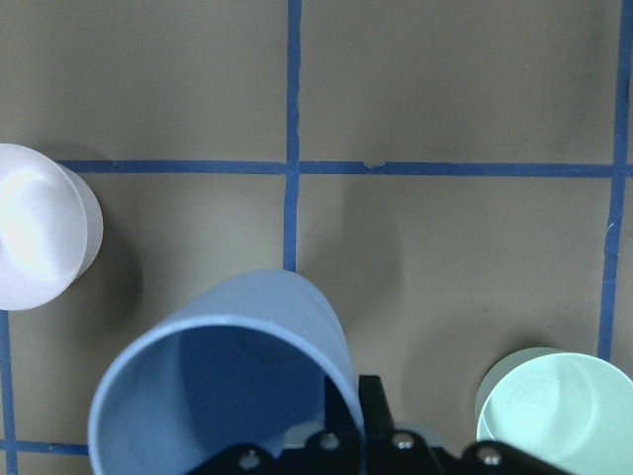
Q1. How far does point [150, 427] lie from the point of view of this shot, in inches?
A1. 6.1in.

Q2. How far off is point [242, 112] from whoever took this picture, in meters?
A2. 0.350m.

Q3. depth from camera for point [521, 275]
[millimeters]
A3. 352mm.

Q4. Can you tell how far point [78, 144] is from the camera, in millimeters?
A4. 359mm.

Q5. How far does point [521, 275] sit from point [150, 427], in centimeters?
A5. 29.2cm.

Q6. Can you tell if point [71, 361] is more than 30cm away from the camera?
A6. Yes.

